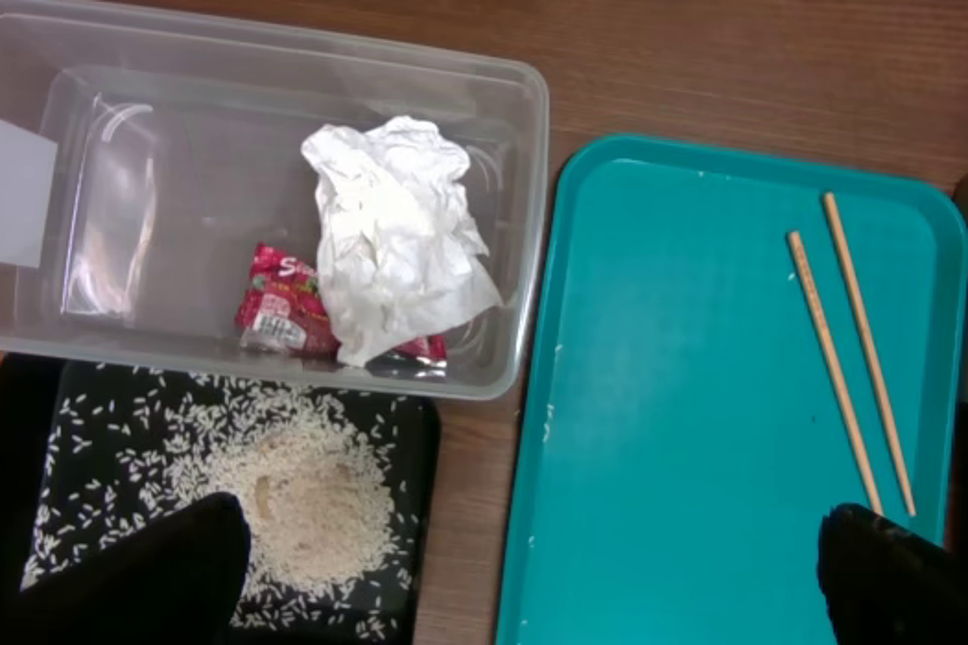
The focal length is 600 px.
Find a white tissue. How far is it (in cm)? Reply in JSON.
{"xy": [406, 286], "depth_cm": 37.5}
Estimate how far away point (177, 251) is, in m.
0.404
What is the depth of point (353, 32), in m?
0.427
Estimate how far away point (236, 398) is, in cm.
40.2
